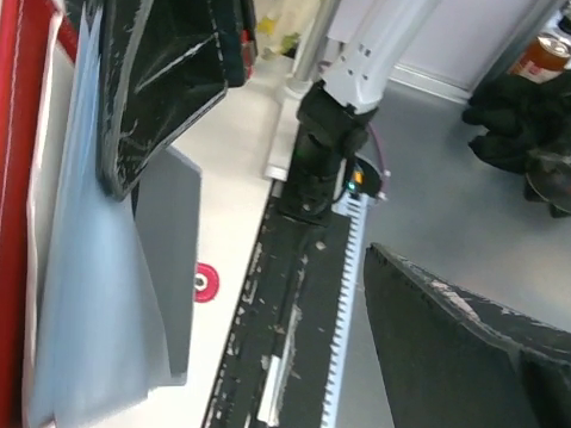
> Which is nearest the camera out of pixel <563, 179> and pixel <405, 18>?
pixel <405, 18>
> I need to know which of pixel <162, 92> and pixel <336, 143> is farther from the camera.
pixel <336, 143>
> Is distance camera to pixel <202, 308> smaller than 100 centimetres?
yes
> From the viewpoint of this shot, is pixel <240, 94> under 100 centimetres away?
yes
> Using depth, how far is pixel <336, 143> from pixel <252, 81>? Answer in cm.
25 centimetres
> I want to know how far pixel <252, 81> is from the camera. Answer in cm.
81 centimetres
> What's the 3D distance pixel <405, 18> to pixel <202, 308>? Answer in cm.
38 centimetres
